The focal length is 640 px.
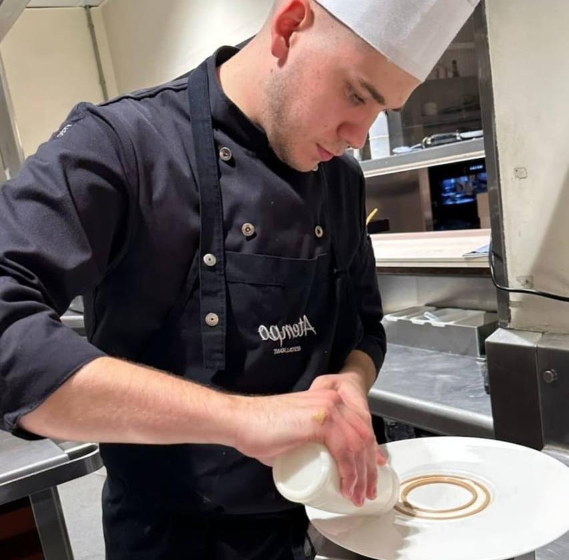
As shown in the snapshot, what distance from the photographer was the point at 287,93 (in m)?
0.83

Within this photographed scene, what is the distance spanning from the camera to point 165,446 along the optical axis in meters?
0.86

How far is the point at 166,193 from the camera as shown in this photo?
0.80 meters

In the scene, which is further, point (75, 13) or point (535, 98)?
point (75, 13)

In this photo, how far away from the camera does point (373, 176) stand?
2773 millimetres

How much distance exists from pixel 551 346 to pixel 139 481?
0.66 meters

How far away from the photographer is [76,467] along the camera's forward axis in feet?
3.58

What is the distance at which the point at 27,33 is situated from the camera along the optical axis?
4.16m

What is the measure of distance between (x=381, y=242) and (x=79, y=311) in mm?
1236

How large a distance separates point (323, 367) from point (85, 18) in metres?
4.20

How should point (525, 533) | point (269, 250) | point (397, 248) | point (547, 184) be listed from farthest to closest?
point (397, 248) → point (547, 184) → point (269, 250) → point (525, 533)

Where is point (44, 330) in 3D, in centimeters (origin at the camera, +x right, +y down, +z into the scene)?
(-24, 5, 63)

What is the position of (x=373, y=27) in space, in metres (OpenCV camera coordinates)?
(0.11, -0.31, 0.78)

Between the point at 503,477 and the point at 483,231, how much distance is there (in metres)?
1.45

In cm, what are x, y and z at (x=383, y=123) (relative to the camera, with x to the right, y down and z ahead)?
(41, -65, 264)

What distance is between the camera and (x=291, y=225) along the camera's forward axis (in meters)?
0.90

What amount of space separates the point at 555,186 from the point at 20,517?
112 centimetres

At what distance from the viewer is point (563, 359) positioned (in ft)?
3.23

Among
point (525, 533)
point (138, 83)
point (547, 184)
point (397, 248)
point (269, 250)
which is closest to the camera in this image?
point (525, 533)

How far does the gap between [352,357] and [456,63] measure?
1946 millimetres

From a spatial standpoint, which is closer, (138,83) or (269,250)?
(269,250)

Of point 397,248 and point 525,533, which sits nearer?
point 525,533

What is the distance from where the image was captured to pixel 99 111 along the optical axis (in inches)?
30.9
